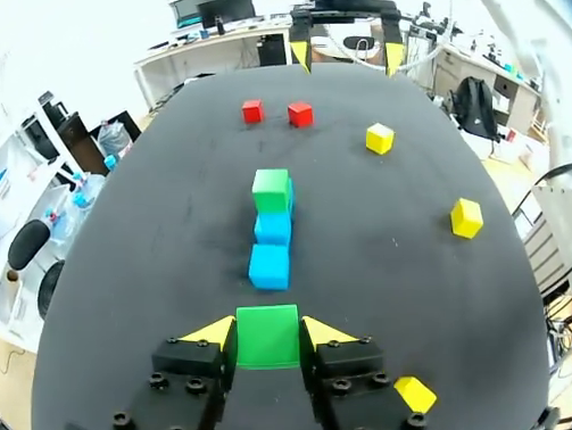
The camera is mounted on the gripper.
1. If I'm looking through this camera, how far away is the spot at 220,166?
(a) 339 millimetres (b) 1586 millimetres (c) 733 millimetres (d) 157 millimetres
(a) 339 millimetres
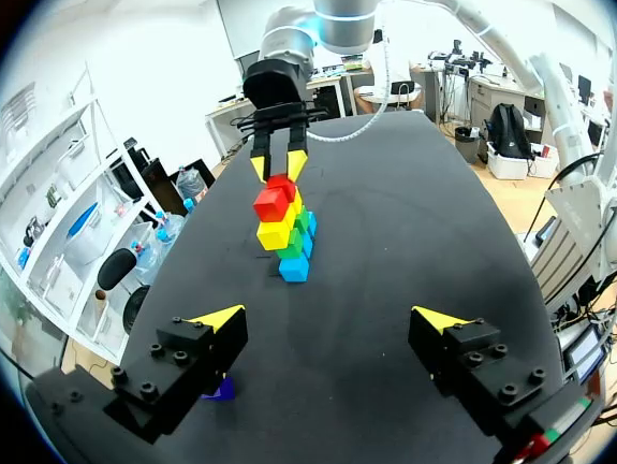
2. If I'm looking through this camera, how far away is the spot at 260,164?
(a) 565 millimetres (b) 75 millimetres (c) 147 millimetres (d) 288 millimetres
(d) 288 millimetres
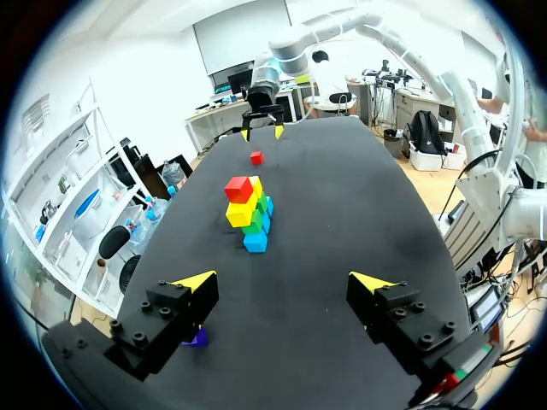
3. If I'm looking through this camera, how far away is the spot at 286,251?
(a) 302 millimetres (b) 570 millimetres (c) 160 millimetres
(a) 302 millimetres
